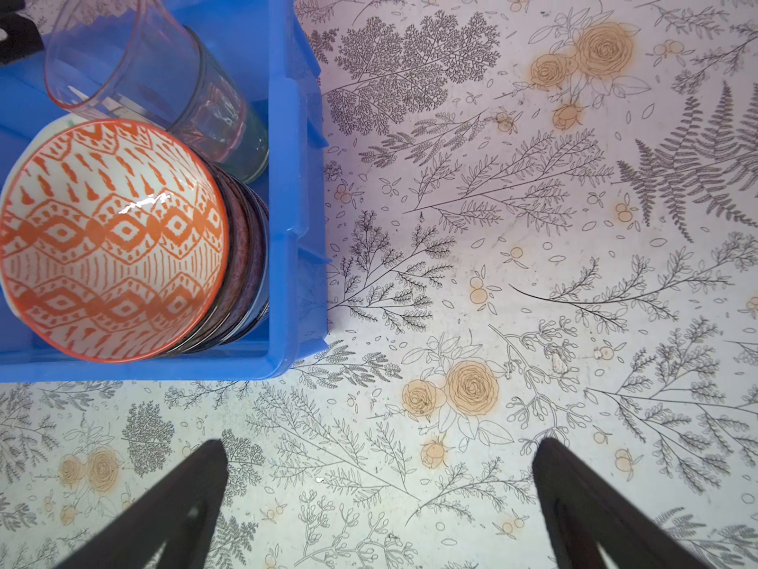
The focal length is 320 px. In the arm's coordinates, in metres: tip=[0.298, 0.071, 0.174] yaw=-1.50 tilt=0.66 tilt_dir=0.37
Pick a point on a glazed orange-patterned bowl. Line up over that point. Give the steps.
Glazed orange-patterned bowl: pixel (112, 243)
Going straight down, the gripper lands at: (423, 379)
Gap right in the picture ≈ -0.185 m
Gap up in the picture ≈ 0.088 m
Picture right, in the arm's axes = (cos(yaw), sin(yaw)) = (cos(-1.50), sin(-1.50)) = (0.071, -0.997)
Picture up, in the arm's axes = (-sin(yaw), cos(yaw)) = (0.997, 0.071)
Move = gap right × picture right + gap up × picture up = -0.185 × (0.071, -0.997) + 0.088 × (0.997, 0.071) = (0.075, 0.191) m
Goal = tip + move = (0.298, 0.071) + (0.075, 0.191) = (0.373, 0.262) m
Distance to move = √(0.075² + 0.191²) = 0.205 m
Lined up already (within 0.02 m)? 0.205 ≥ 0.02, so no
